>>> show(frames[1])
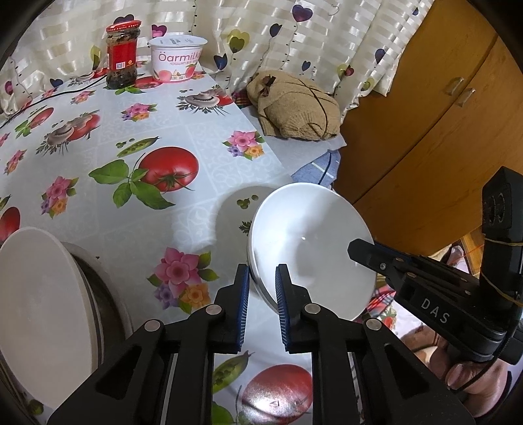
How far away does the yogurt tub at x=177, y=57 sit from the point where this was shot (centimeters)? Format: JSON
{"answer_cm": 24.7}
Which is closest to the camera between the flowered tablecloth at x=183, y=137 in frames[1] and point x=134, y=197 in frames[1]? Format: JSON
{"answer": "point x=134, y=197 in frames[1]"}
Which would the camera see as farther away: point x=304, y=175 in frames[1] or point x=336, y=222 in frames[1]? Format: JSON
{"answer": "point x=304, y=175 in frames[1]"}
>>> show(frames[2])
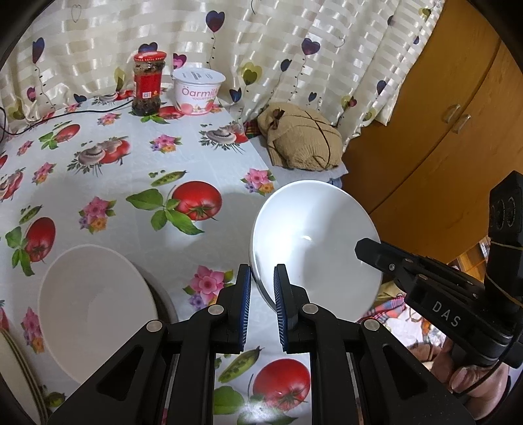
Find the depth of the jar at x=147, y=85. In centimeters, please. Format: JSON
{"answer_cm": 27.5}
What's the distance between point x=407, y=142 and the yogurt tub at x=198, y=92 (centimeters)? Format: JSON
{"answer_cm": 76.6}
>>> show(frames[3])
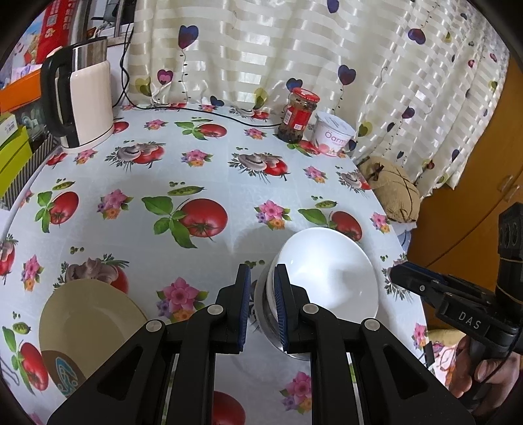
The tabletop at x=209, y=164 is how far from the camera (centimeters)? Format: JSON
{"answer_cm": 34.3}
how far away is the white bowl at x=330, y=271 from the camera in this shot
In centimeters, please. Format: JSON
{"answer_cm": 19.6}
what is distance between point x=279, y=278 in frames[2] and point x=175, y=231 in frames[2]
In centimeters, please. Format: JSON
{"answer_cm": 16.7}
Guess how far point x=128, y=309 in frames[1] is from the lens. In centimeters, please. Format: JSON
{"answer_cm": 12.4}
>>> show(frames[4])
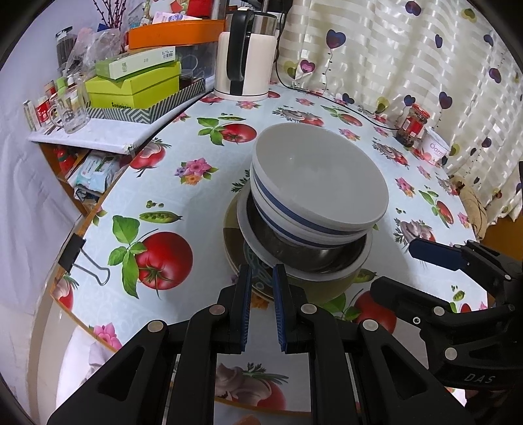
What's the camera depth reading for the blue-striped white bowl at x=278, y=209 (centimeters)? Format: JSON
{"answer_cm": 11.9}
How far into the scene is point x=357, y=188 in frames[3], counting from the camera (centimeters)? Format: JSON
{"answer_cm": 43.2}
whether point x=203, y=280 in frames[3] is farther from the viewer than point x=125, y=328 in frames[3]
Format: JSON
{"answer": true}
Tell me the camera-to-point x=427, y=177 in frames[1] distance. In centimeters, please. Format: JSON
{"answer_cm": 55.3}
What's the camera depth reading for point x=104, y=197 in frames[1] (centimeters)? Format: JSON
{"answer_cm": 15.8}
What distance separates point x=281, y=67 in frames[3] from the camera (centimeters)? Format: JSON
{"answer_cm": 40.7}
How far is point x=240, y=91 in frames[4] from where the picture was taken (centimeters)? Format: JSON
{"answer_cm": 40.2}
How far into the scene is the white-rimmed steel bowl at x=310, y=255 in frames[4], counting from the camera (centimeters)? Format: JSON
{"answer_cm": 15.9}
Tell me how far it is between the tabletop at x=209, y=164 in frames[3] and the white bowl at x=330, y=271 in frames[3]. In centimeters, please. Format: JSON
{"answer_cm": 26.8}
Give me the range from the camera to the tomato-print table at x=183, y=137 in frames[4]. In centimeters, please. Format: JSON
{"answer_cm": 31.1}
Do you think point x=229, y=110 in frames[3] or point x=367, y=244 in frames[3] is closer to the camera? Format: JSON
{"answer": "point x=367, y=244 in frames[3]"}
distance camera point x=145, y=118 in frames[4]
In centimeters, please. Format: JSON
{"answer_cm": 32.4}
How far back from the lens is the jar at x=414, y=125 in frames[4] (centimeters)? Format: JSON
{"answer_cm": 40.2}
